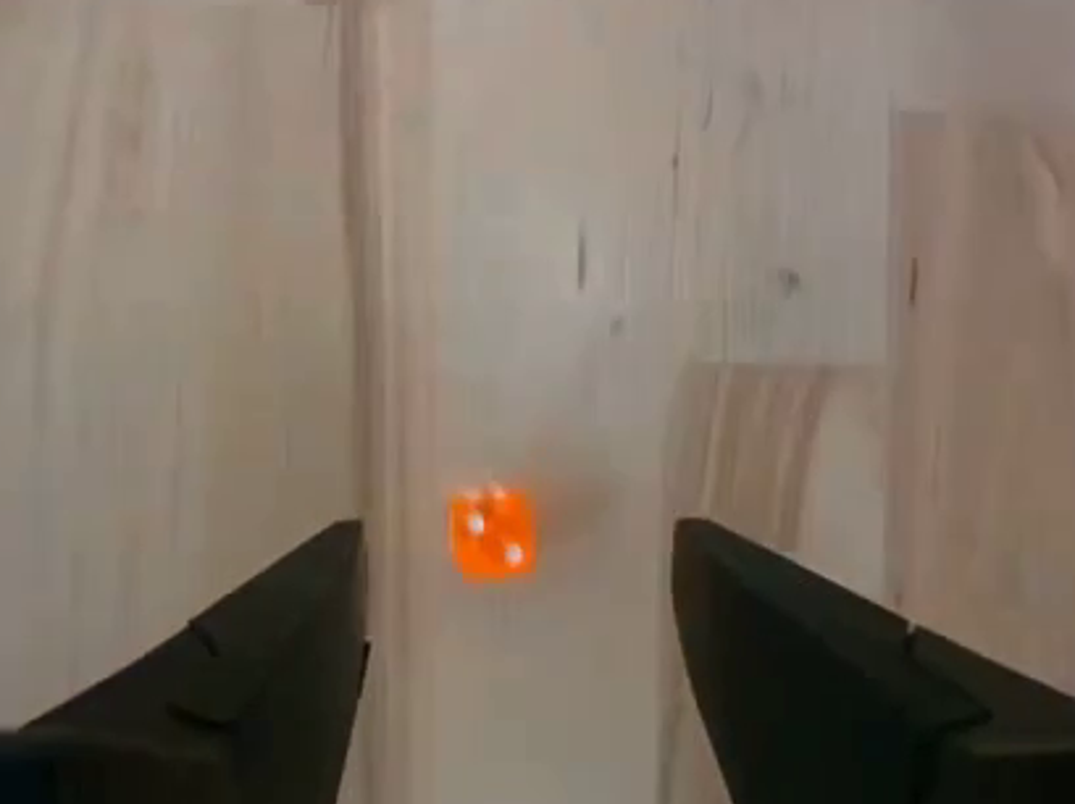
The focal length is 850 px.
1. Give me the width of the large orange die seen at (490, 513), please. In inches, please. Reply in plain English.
The width of the large orange die seen at (490, 513) is 0.6 inches.
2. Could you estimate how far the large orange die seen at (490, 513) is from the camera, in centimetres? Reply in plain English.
The large orange die seen at (490, 513) lies at roughly 15.4 centimetres from the camera.
